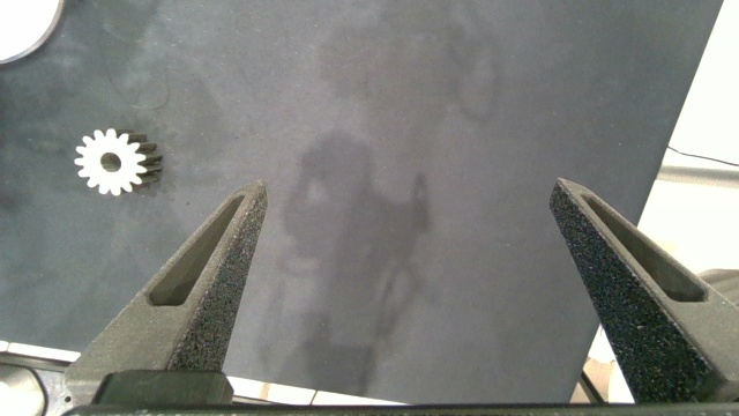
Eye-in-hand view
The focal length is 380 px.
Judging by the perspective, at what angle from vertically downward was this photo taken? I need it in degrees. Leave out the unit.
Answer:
12
